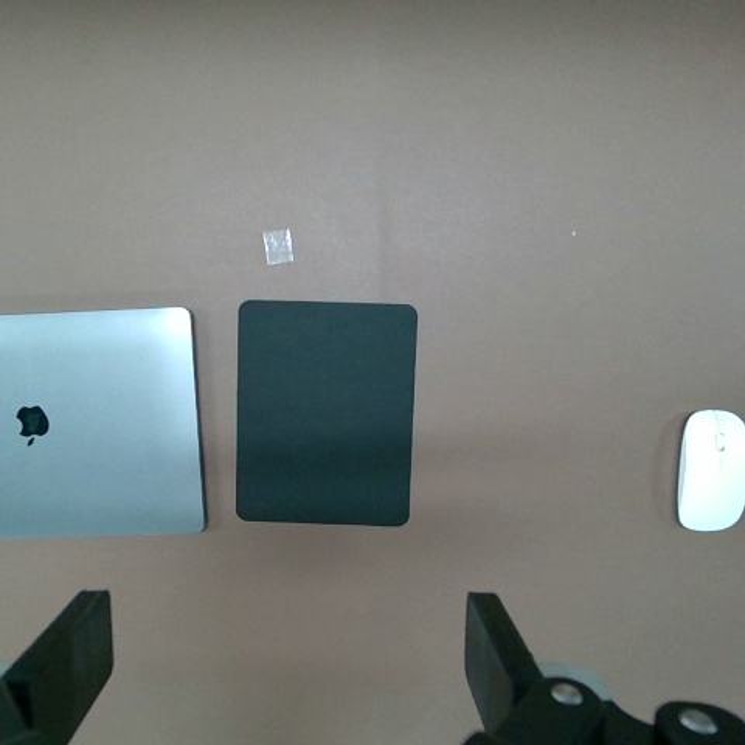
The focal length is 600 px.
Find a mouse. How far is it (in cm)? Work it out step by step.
Location: (714, 466)
Edge pixels: (714, 410), (714, 530)
Apparent size = 530 - 410 = 120 px
Physical size ~ 11.2 cm
Depth = focal length * physical size / apparent size = 600 * 11.2 / 120 = 56.0 cm
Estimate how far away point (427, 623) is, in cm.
57.3
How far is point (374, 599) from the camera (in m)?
0.572
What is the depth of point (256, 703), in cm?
58.8
